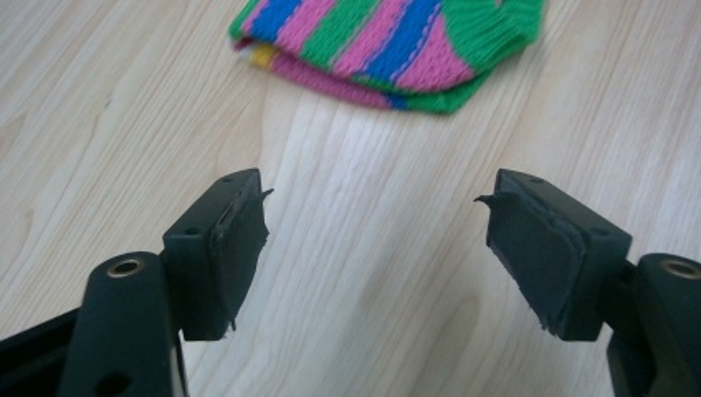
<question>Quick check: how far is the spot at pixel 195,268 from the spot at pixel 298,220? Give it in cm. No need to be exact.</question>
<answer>8 cm</answer>
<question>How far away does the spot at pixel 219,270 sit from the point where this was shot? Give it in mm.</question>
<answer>76 mm</answer>
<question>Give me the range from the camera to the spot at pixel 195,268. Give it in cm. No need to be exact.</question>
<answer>7 cm</answer>
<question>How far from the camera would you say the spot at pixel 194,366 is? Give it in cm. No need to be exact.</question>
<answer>14 cm</answer>
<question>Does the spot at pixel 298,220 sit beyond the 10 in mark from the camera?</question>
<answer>no</answer>
